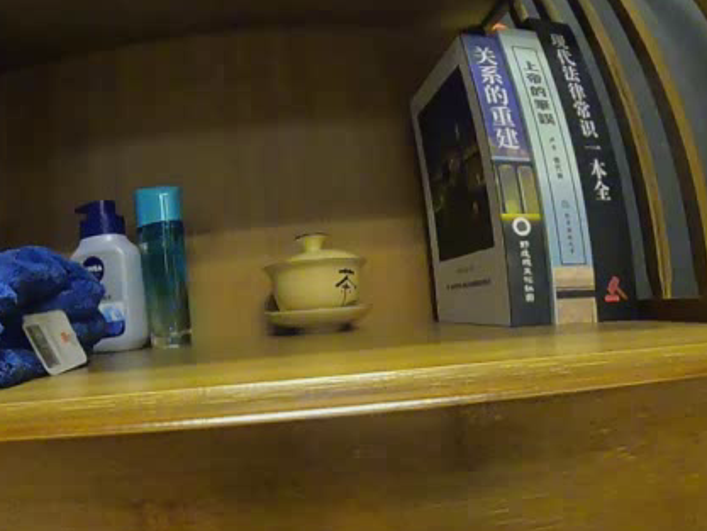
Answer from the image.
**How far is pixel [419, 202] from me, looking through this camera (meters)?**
0.540 meters

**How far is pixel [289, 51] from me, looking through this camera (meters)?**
0.549 meters

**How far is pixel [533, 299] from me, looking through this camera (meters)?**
0.352 meters

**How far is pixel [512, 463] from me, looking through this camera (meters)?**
0.140 meters

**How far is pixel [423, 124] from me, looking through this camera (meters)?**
0.500 meters

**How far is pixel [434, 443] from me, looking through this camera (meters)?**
0.138 meters

